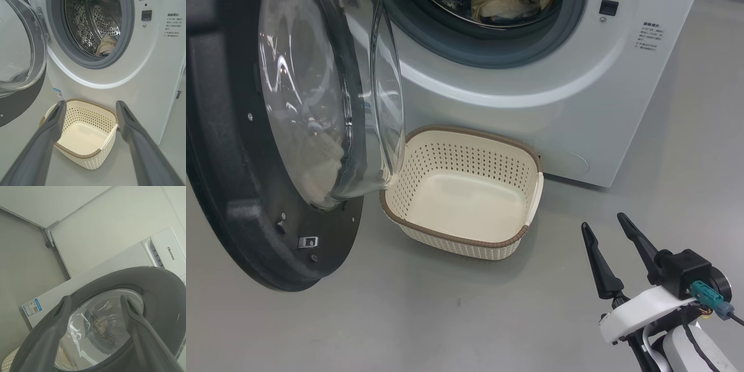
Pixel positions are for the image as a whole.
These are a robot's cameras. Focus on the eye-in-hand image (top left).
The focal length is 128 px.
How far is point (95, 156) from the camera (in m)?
0.39
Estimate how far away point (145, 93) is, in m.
0.40
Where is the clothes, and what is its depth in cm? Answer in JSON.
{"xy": [106, 44], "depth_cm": 51.3}
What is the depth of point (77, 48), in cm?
52.3
